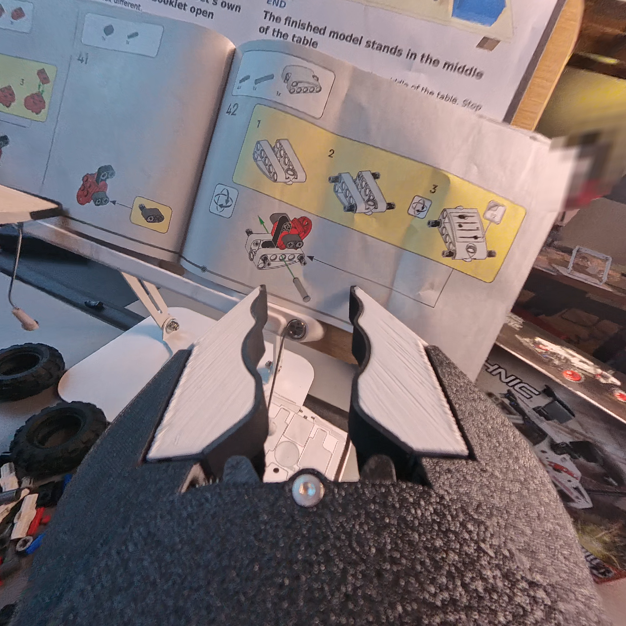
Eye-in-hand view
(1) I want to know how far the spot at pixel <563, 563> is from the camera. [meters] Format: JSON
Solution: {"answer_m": 0.05}
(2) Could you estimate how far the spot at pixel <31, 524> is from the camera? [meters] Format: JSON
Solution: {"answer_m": 0.18}
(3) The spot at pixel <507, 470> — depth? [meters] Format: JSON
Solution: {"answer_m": 0.06}
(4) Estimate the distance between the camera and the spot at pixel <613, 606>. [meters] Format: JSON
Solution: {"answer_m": 0.22}
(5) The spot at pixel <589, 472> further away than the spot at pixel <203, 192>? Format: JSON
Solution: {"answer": true}
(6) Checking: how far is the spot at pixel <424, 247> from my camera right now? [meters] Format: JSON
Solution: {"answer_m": 0.14}
